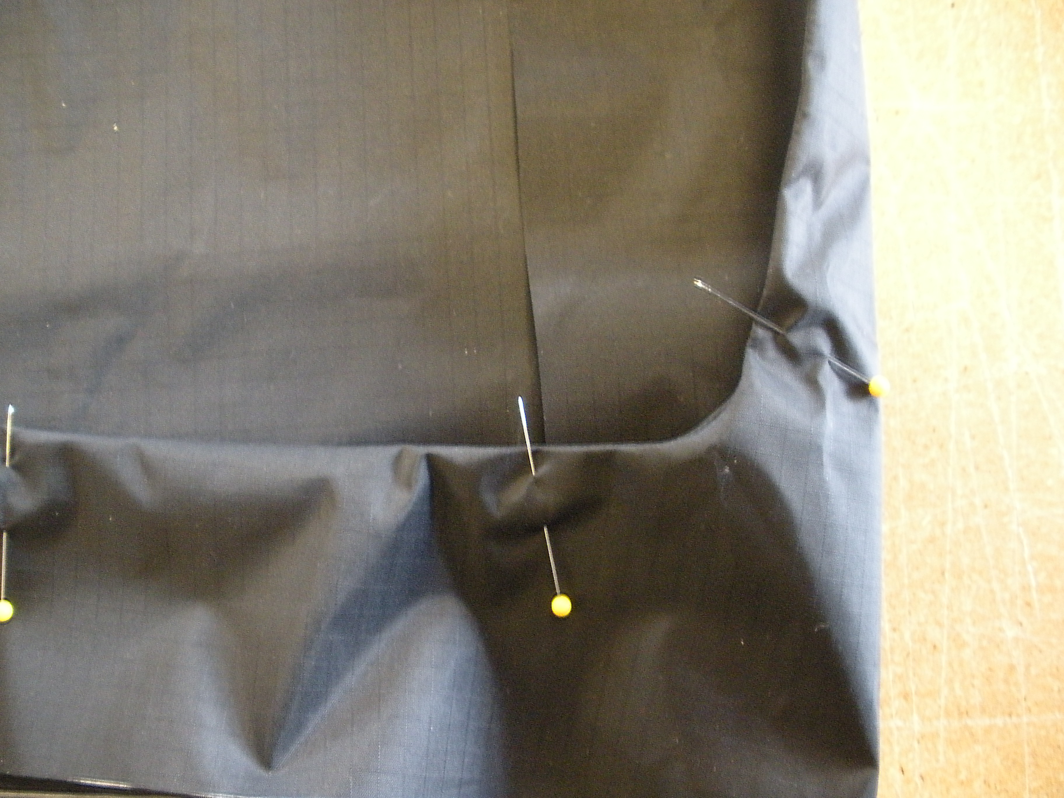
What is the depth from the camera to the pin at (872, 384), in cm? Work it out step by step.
Edges: (695, 287), (889, 390)
True size across the view ≈ 4.5 cm
Size in the image = √((889 - 695)² + (390 - 287)²) = 220 px
Focal length ≈ 1110 px
Distance = focal length · true size / size in the image = 1110 · 4.5 / 220 = 22.7 cm
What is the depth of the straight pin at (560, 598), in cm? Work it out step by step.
Edges: (521, 397), (557, 616)
True size across the view ≈ 4.5 cm
Size in the image = √((557 - 521)² + (616 - 397)²) = 222 px
Distance = focal length · true size / size in the image = 1110 · 4.5 / 222 = 22.5 cm
